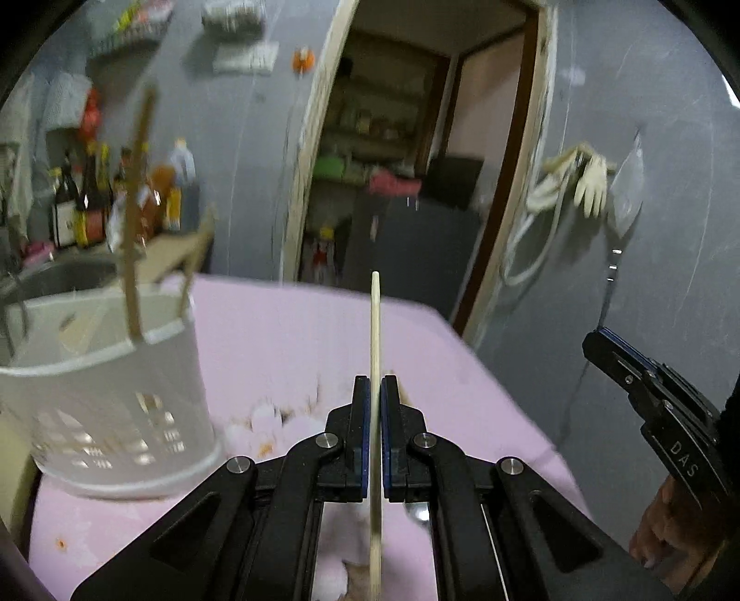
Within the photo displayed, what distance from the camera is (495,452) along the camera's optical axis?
234 mm

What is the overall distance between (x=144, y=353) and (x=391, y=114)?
2.19 meters

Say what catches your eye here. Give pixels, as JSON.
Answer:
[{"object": "bottles", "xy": [88, 203]}]

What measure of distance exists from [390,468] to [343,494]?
15mm

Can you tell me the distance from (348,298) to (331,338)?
0.12 metres

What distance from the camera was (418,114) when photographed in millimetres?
1737

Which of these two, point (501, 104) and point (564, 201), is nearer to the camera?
point (564, 201)

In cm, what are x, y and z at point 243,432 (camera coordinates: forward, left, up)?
(20.2, 10.6, -10.0)

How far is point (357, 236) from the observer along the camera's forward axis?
4.815 ft

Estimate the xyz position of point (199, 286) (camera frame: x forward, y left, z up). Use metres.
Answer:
(0.382, 0.268, 0.040)

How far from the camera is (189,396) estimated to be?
0.442 feet

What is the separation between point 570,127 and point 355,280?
1.25m

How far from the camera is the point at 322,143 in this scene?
1717 mm

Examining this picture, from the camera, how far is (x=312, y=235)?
1888mm

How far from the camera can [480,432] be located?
0.26m

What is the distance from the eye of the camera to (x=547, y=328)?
83.7 centimetres

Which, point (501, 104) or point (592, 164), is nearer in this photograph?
point (592, 164)

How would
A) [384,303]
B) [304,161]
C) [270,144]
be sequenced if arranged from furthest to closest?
1. [304,161]
2. [270,144]
3. [384,303]
